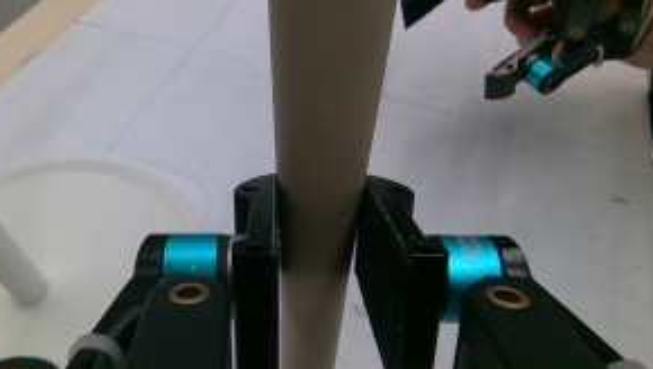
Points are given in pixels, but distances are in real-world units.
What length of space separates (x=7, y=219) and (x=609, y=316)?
1.217 feet

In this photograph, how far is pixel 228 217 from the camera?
0.322m

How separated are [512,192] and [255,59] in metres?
0.237

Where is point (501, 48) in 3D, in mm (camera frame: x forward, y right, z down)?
(458, 154, -122)

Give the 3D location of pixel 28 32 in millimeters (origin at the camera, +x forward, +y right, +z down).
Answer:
(458, -297, -152)

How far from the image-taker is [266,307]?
7.4 centimetres

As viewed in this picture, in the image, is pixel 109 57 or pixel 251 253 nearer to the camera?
pixel 251 253

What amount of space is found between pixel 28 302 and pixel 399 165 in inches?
10.10

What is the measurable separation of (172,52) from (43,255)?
8.84 inches

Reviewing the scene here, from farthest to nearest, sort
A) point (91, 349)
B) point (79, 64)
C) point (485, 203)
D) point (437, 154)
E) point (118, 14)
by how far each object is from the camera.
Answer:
point (118, 14), point (79, 64), point (437, 154), point (485, 203), point (91, 349)

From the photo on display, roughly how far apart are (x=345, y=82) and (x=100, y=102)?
0.363 metres

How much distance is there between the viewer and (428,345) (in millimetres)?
77

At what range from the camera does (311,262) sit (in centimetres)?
10.3

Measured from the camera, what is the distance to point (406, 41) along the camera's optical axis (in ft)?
1.505

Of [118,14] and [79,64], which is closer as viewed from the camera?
[79,64]

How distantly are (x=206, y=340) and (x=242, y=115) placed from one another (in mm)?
340

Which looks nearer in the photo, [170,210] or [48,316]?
[48,316]

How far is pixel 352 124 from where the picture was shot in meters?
0.084

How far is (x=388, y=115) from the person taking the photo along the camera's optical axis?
0.394 m

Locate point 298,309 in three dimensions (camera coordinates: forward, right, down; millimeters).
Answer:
(120, -7, 31)

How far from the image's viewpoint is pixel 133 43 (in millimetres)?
437

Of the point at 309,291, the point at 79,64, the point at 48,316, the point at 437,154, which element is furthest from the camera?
the point at 79,64

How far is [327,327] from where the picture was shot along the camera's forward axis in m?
0.128
